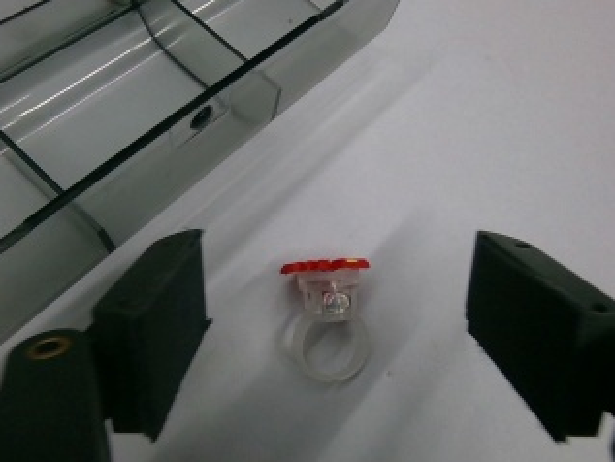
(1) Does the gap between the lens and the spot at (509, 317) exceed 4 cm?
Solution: Yes.
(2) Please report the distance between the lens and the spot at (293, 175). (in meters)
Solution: 0.138 m.
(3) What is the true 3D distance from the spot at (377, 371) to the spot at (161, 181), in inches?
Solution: 3.1 in.
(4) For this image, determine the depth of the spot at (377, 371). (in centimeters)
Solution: 12.1 cm.
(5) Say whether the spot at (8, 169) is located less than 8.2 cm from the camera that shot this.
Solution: No.
